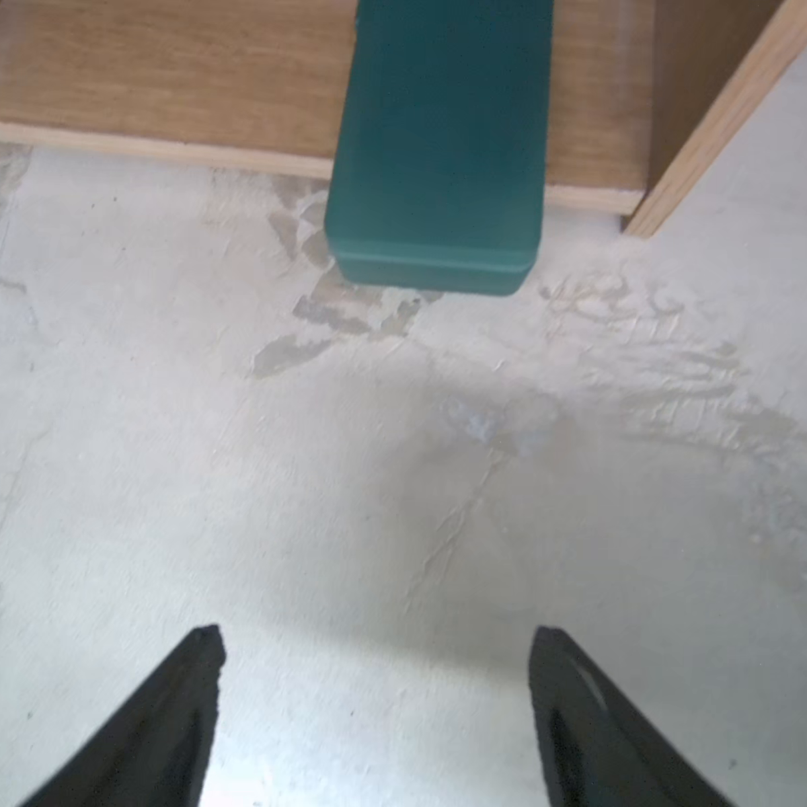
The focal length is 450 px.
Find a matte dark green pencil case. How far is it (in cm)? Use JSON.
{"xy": [434, 138], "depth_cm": 15.6}
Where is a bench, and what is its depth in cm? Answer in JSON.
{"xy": [168, 74], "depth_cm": 20.3}
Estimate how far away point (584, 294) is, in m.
0.18
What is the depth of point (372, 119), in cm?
15.9
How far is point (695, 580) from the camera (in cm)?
15.3
